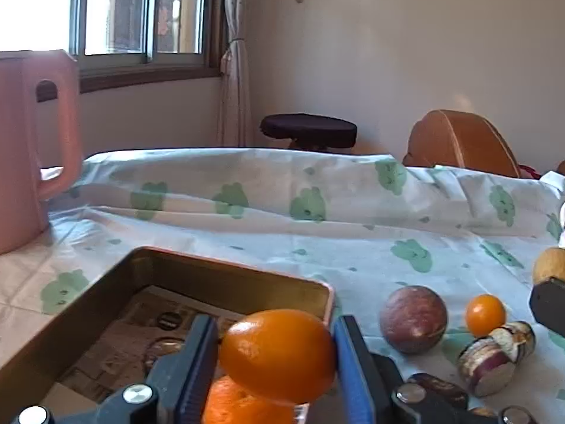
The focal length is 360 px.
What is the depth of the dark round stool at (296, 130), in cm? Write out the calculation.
Real span: about 57.8 cm
Endpoints: (259, 127), (356, 137)
Span in the image = sqrt((356 - 259)^2 + (137 - 127)^2) = 98 px
Depth = focal length * real span / span in the image = 360 * 57.8 / 98 = 212.3 cm
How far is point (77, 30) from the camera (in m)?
1.102
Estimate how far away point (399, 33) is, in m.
2.079
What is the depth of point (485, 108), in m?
2.100
